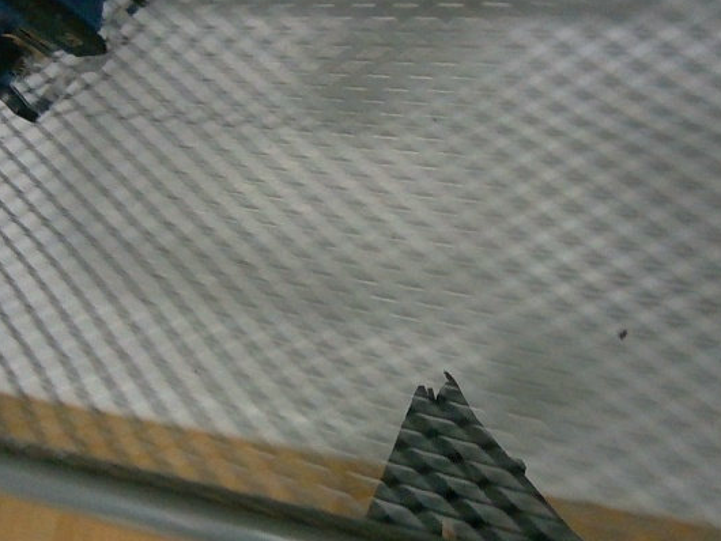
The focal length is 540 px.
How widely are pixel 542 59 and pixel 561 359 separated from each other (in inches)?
3.75

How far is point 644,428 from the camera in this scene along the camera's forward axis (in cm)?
13.7

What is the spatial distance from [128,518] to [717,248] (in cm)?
15.8

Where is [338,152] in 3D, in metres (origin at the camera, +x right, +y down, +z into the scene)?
(-0.007, -0.038, 0.178)

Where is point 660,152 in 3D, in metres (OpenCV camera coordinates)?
(0.087, -0.034, 0.156)

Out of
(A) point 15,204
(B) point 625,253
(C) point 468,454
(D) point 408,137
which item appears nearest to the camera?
(C) point 468,454

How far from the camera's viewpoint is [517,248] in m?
0.16

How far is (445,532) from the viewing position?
73 mm

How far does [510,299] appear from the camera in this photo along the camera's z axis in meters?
0.15

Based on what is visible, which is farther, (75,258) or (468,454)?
(75,258)

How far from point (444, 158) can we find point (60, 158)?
141mm

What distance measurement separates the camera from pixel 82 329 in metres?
0.18

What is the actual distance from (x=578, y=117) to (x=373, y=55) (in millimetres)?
71

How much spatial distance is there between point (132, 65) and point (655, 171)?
18.5cm

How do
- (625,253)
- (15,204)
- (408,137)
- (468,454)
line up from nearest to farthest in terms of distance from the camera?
(468,454) → (625,253) → (408,137) → (15,204)

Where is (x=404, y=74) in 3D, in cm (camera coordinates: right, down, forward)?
(1.5, -6.5, 18.0)

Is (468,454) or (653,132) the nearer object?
(468,454)

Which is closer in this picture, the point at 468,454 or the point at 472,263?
the point at 468,454

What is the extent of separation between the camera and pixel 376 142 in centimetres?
17.6

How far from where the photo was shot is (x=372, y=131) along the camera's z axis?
17.7cm

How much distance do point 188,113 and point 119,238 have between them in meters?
0.05

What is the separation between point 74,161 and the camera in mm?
199

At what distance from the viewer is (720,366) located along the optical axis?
0.451 feet
